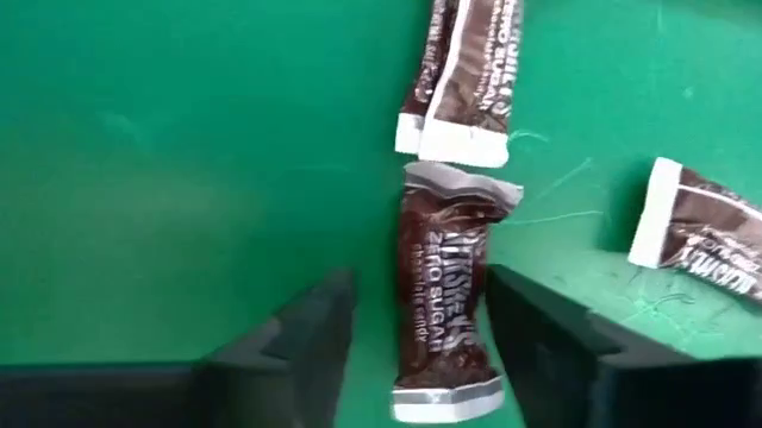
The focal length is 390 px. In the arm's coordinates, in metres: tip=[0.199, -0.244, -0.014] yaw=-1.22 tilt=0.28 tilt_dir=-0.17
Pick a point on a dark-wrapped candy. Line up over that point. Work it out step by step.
Dark-wrapped candy: at (447, 285)
Going straight down, the gripper lands at: (425, 280)
Offset right in the image ≈ 0.001 m
Offset up in the image ≈ 0.003 m
Image right, in the arm's axes = (cos(yaw), sin(yaw)) = (cos(-1.22), sin(-1.22)) = (0.344, -0.939)
Image up, in the arm's axes = (-sin(yaw), cos(yaw)) = (0.939, 0.344)
Move = offset right × image right + offset up × image up = 0.001 × (0.344, -0.939) + 0.003 × (0.939, 0.344) = (0.003, 0.000) m
Goal = tip + move = (0.199, -0.244) + (0.003, 0.000) = (0.202, -0.244) m
Distance to move = √(0.003² + 0.000²) = 0.003 m
Lined up before the move (within 0.02 m)? 0.003 < 0.02, so yes
